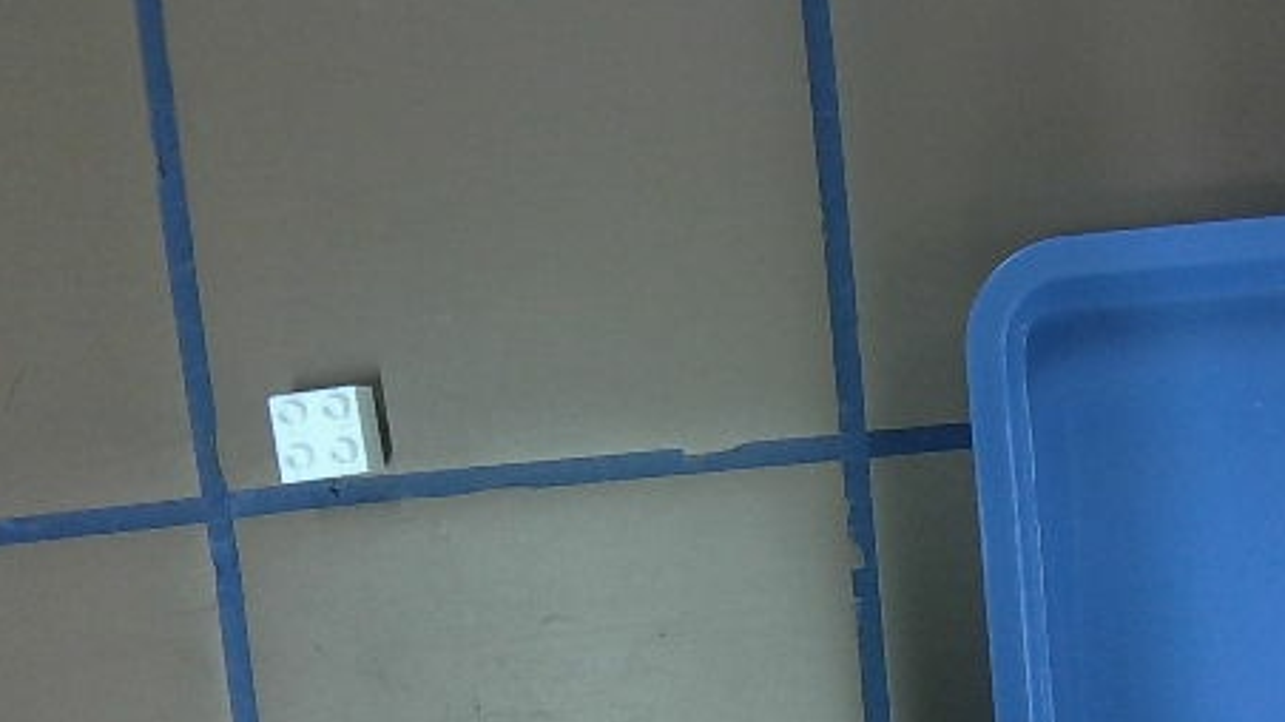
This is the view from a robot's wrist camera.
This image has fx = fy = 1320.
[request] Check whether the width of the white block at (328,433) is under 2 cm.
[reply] No
